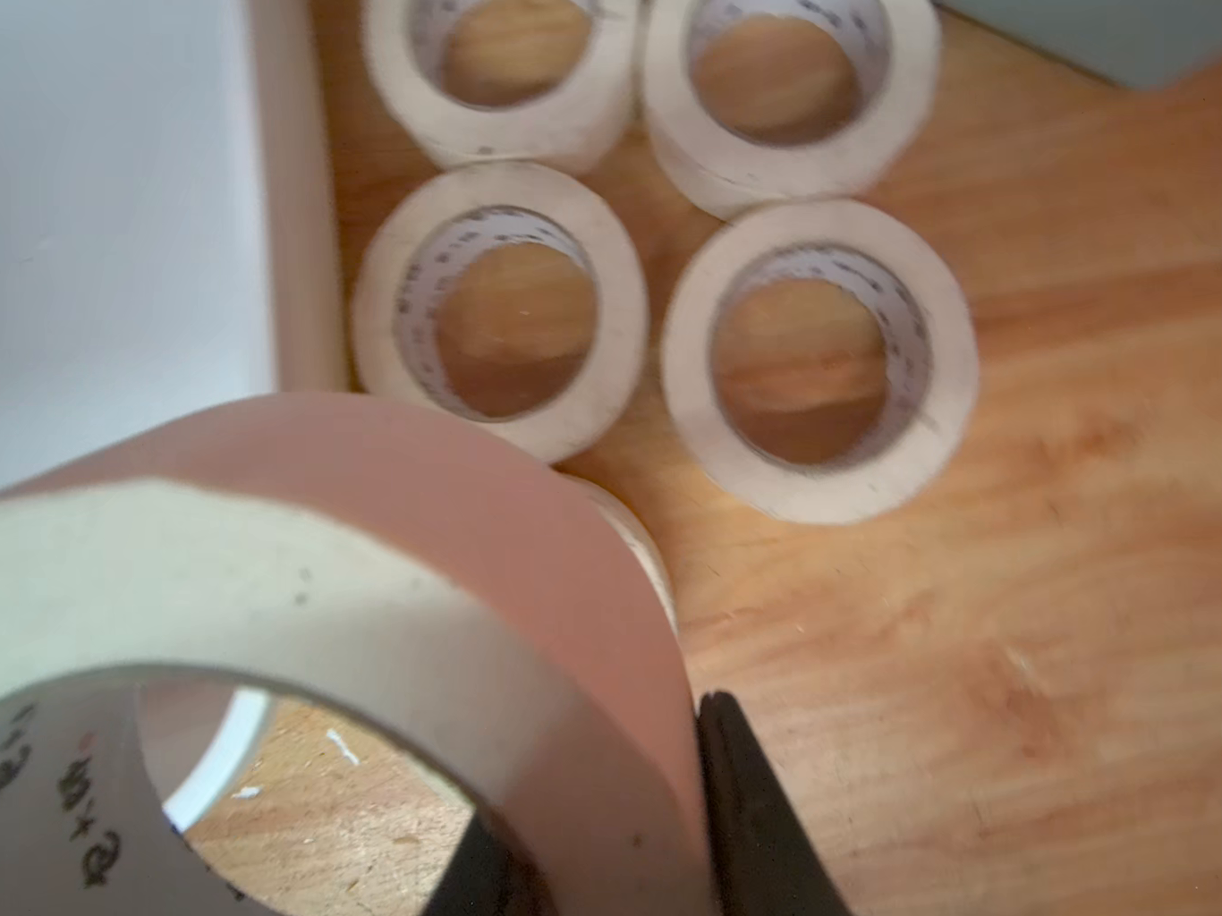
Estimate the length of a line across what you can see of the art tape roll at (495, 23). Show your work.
Real span ≈ 11.5 cm
Edge pixels: (364, 17), (637, 30)
Span in pixels = √((637 - 364)² + (30 - 17)²) = 273 px
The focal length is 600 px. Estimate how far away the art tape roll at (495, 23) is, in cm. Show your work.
Distance = focal length · real span / span in pixels = 600 · 11.5 / 273 = 25.3 cm
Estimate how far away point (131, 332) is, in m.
0.280
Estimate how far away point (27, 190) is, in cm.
29.2
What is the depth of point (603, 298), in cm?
23.4
